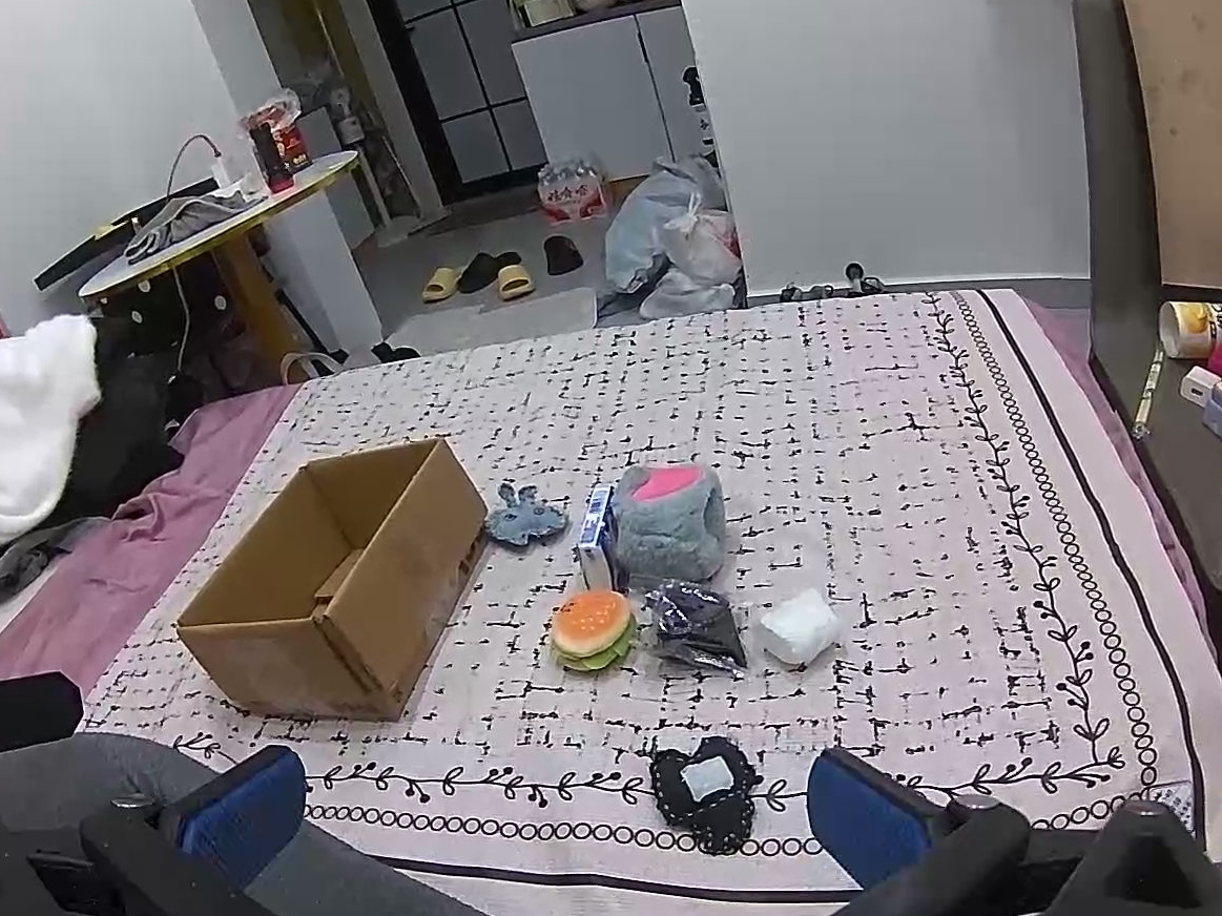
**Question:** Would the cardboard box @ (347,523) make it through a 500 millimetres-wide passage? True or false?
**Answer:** True.

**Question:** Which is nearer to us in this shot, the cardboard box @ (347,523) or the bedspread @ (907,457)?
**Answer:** bedspread

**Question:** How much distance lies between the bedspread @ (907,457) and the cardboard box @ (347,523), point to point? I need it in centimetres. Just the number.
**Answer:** 47.2

